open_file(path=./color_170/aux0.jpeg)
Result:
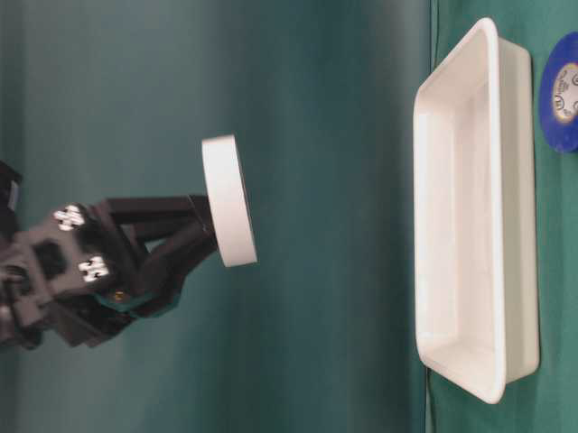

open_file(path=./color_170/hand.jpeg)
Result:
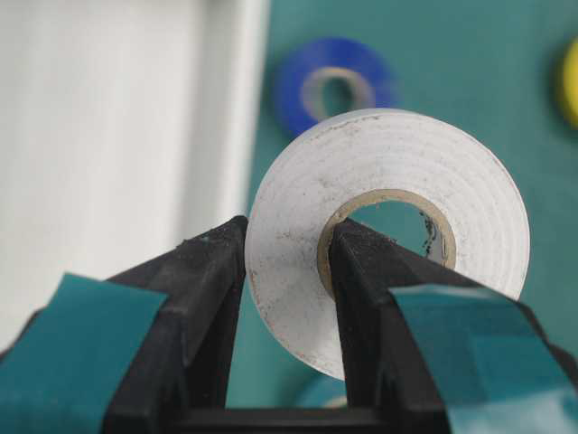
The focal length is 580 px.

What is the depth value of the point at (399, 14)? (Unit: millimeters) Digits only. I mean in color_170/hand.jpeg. 381
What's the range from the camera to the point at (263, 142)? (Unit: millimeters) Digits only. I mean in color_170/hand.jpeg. 383
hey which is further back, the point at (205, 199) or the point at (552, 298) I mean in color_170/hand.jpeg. point at (205, 199)
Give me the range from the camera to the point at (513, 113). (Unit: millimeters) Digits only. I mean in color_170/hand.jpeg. 388
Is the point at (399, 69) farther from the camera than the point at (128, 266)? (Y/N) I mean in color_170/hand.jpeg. Y
